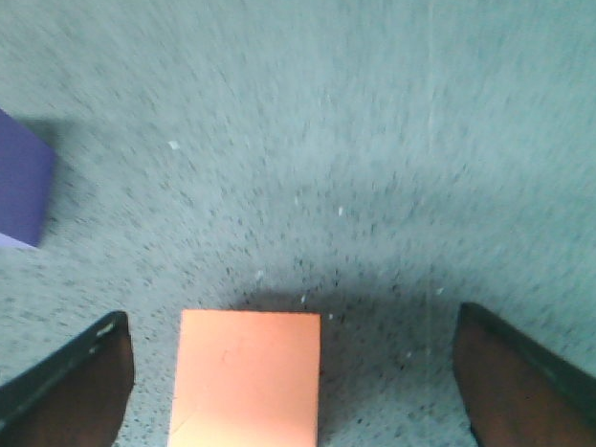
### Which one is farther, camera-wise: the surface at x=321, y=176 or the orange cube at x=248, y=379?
surface at x=321, y=176

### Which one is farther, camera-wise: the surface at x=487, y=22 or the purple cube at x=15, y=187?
surface at x=487, y=22

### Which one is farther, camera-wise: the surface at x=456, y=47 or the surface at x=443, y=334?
surface at x=456, y=47

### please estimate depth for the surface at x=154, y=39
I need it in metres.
0.308

